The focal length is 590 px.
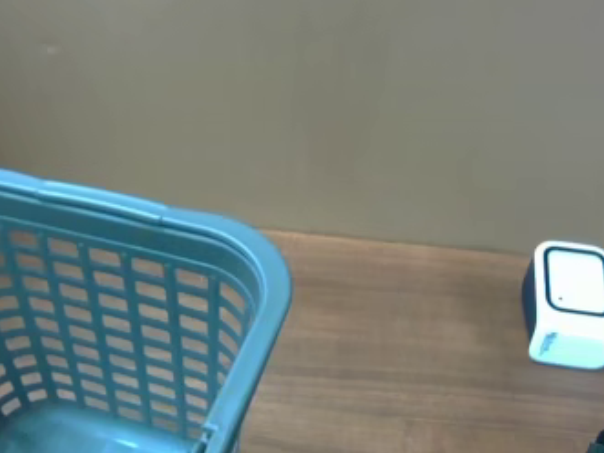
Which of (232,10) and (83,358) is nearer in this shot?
(83,358)

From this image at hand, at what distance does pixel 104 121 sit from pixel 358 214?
356 millimetres

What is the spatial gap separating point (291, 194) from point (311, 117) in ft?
0.395

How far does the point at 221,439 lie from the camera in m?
0.266

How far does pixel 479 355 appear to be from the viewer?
674 millimetres

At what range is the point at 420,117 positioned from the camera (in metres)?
0.706

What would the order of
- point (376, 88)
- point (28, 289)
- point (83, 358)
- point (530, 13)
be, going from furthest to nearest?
point (376, 88)
point (530, 13)
point (83, 358)
point (28, 289)

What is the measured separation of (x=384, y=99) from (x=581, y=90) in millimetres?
212

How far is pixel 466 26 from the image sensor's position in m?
0.632

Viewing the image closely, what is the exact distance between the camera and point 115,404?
56.7 centimetres

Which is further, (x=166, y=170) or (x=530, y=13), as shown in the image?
(x=166, y=170)

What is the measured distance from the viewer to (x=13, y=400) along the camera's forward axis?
590 mm

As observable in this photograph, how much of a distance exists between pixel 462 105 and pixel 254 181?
0.281 metres

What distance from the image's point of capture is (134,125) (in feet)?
2.511

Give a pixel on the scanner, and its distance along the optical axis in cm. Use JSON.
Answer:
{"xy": [573, 304], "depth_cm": 64.8}

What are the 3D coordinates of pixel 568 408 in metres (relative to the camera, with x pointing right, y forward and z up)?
(0.281, 0.623, -0.192)

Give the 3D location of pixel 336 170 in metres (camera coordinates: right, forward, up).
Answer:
(0.044, 0.769, 0.071)

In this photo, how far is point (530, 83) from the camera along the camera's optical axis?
0.662 meters
